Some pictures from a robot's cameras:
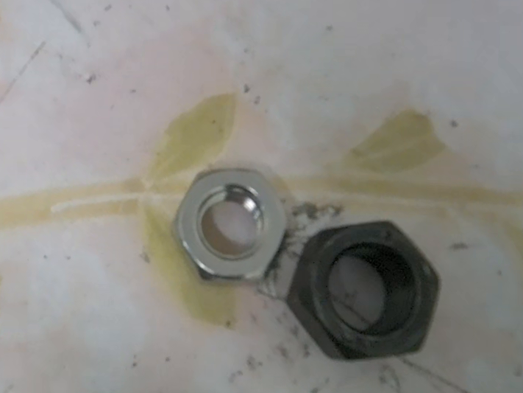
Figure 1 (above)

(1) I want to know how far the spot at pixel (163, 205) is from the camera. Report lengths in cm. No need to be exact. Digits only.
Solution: 11
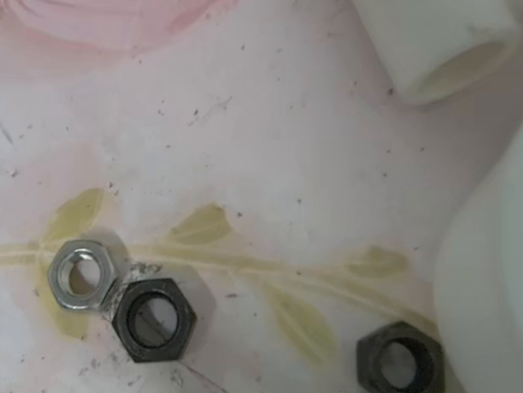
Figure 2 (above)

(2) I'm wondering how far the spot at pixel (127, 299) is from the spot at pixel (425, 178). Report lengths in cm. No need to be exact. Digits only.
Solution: 10
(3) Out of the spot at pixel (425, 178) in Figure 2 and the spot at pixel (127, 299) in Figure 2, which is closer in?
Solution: spot at pixel (127, 299) in Figure 2
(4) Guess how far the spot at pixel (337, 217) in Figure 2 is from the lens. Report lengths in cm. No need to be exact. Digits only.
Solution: 18
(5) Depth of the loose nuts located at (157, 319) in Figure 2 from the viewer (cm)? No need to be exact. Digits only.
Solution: 16
